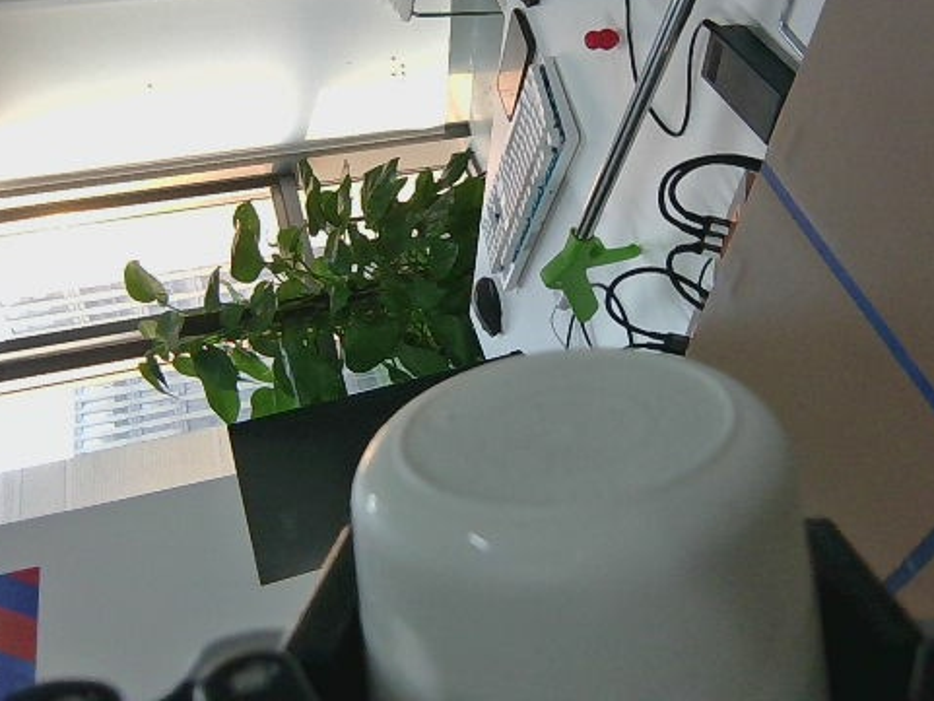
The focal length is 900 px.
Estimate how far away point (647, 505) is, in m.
0.10
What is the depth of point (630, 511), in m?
0.10
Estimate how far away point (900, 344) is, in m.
0.51
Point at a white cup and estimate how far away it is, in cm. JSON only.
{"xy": [577, 521], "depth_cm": 9.8}
